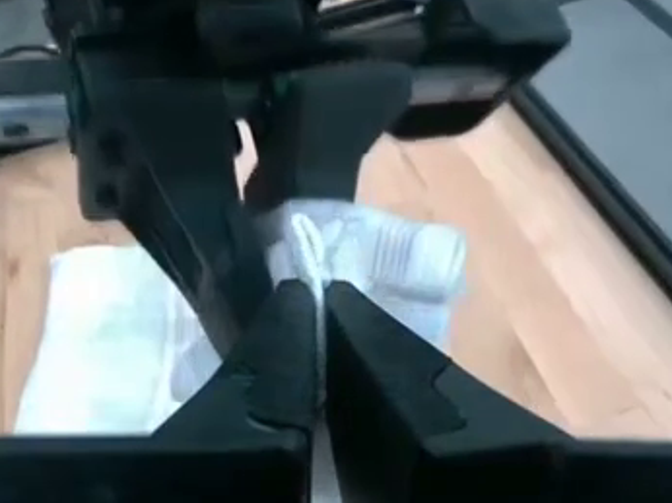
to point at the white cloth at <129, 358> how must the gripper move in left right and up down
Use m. Adjust 0.114 meters to the left and 0.229 meters down.
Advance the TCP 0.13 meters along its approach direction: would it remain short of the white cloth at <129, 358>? Yes.
